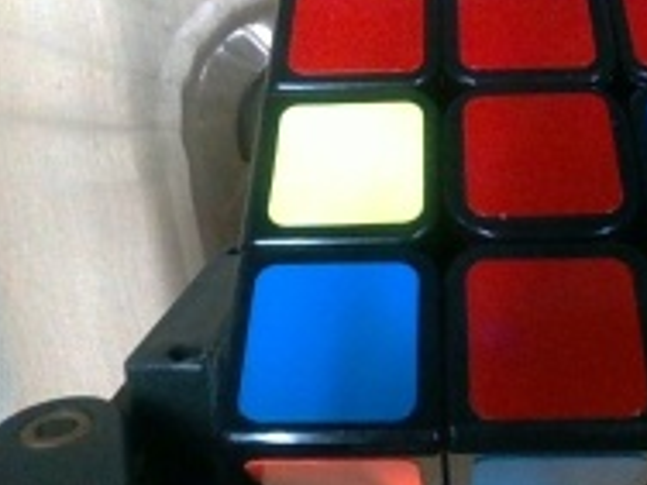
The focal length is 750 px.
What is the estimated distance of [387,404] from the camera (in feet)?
0.21

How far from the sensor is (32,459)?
0.219 feet

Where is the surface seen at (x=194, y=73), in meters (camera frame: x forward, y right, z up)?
(0.162, -0.026, 0.035)

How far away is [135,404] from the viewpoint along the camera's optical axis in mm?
76

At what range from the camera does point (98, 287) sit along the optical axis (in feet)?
0.56

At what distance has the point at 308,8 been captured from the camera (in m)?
0.09

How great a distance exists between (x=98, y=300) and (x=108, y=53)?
0.05 m

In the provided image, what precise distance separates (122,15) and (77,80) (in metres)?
0.02

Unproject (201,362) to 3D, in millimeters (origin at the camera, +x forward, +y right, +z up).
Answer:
(74, -11, -12)

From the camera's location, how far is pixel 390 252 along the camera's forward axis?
0.231 ft

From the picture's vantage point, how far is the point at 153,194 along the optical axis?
0.549 feet

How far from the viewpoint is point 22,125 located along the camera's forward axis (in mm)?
169

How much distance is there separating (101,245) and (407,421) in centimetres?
12.3

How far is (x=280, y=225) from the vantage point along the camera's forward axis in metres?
0.07

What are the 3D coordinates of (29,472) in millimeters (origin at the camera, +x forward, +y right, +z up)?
(65, -24, -19)

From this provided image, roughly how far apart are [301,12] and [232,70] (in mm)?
74

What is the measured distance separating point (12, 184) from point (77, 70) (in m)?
0.03
